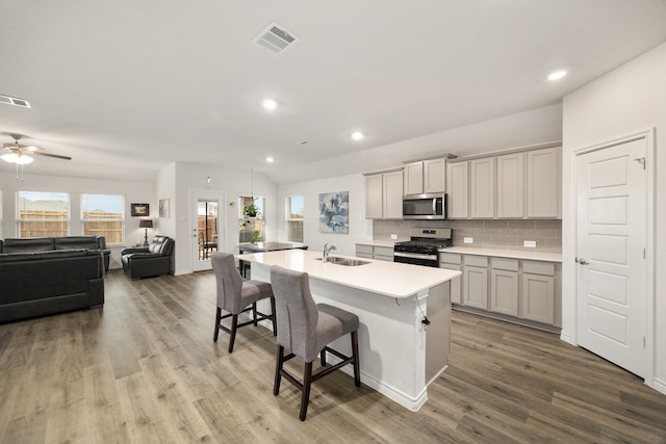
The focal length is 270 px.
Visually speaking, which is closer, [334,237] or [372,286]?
[372,286]

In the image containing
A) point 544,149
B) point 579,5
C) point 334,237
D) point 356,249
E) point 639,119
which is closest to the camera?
point 579,5

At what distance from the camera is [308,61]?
230 centimetres

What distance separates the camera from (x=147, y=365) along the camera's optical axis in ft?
8.35

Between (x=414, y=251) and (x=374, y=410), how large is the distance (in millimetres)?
2765

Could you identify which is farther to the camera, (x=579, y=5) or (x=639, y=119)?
(x=639, y=119)

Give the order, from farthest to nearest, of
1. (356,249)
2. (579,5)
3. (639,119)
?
(356,249) → (639,119) → (579,5)

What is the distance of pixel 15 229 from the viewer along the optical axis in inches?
251

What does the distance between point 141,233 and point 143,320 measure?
5.36 metres

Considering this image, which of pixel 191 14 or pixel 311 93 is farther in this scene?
pixel 311 93

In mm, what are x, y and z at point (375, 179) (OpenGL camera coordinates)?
(852, 862, -5469)

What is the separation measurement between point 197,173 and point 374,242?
15.4 ft

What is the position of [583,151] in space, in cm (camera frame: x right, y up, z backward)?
(257, 73, -278)

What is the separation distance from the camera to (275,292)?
2029 mm

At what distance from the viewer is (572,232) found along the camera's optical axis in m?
2.90

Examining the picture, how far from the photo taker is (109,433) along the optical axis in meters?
1.74

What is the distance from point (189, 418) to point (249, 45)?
274cm

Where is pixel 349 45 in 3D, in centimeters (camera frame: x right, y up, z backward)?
(12, 136, -208)

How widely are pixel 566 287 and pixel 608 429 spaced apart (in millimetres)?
1587

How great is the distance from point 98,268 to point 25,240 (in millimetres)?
3825

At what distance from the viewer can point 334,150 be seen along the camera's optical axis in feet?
17.5

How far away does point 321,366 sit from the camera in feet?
8.21

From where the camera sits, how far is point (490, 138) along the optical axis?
392 centimetres
